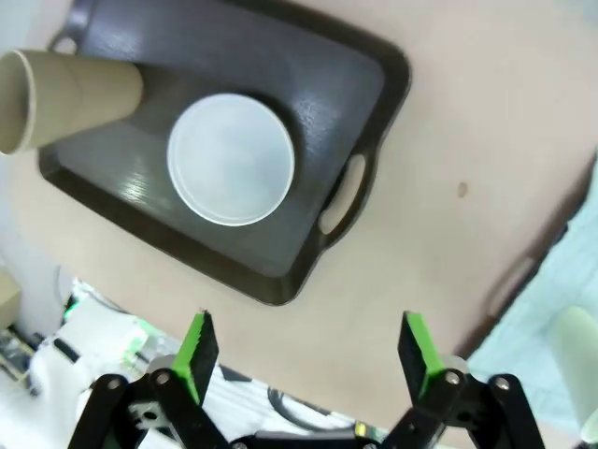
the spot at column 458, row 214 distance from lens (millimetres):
320
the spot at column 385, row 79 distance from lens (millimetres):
281
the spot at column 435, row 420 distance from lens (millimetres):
77
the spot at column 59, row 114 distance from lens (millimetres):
203
